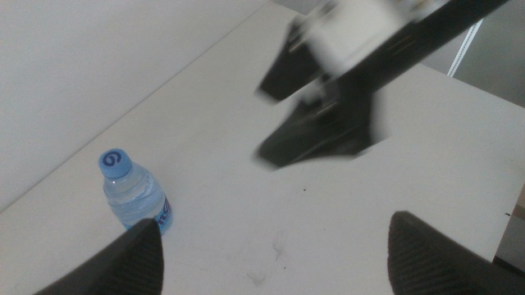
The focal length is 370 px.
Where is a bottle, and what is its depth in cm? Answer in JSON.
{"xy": [134, 192], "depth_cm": 43.9}
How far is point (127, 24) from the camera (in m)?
0.585
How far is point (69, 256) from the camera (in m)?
0.523
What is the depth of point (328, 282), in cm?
48.8
